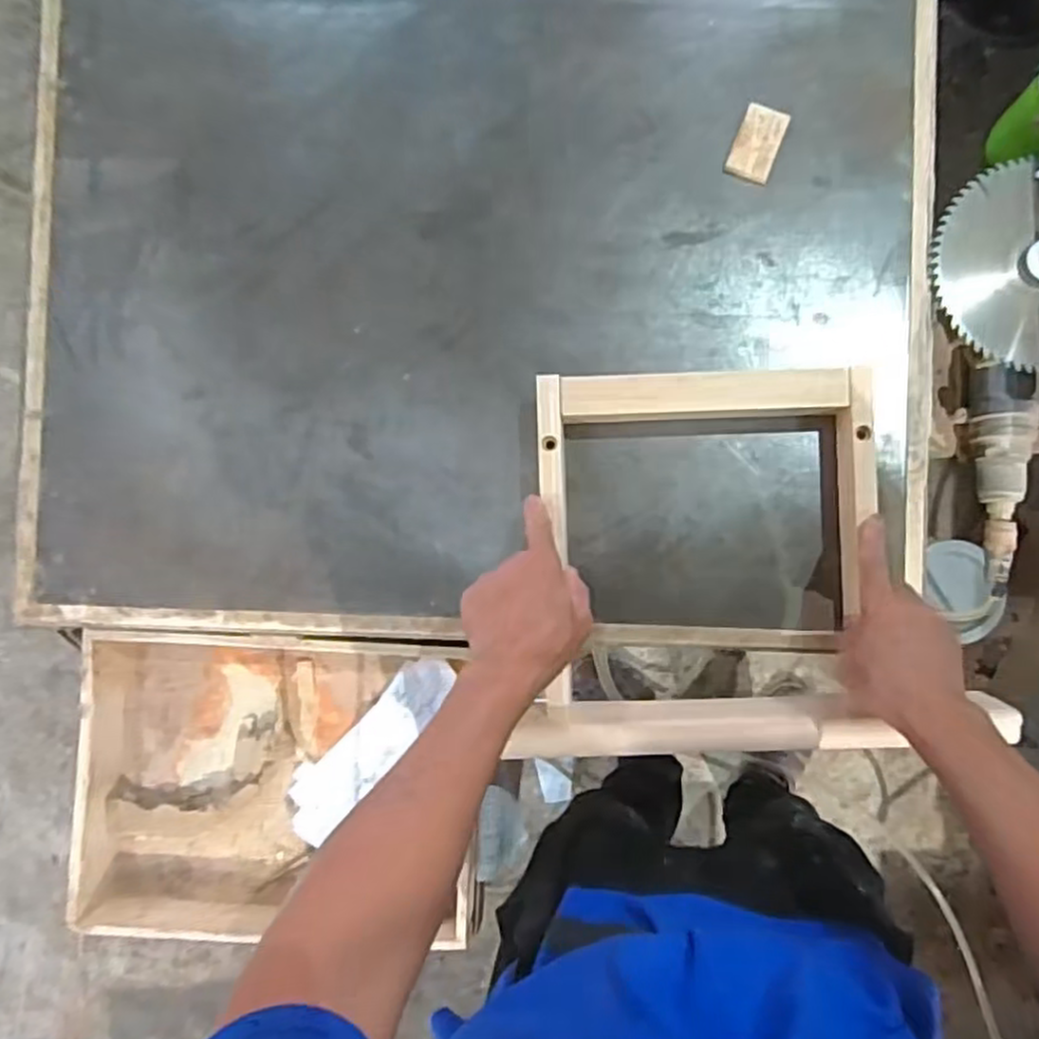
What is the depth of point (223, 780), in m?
0.706
